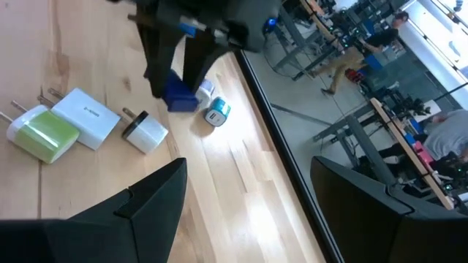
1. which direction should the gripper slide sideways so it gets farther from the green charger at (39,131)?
right
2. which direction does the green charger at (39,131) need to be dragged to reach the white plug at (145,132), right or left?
right
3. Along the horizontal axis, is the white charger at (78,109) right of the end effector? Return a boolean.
false
